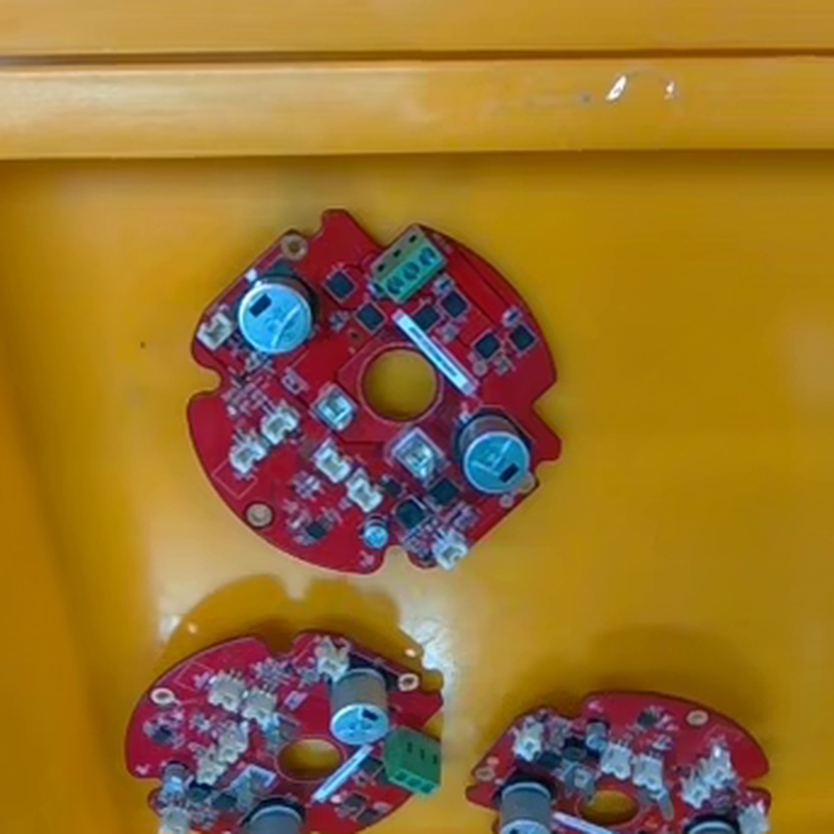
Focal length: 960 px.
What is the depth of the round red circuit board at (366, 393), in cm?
24.8
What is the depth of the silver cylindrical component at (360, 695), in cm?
26.5
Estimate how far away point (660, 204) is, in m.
0.233
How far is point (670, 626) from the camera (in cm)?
28.4
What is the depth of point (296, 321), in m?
0.216
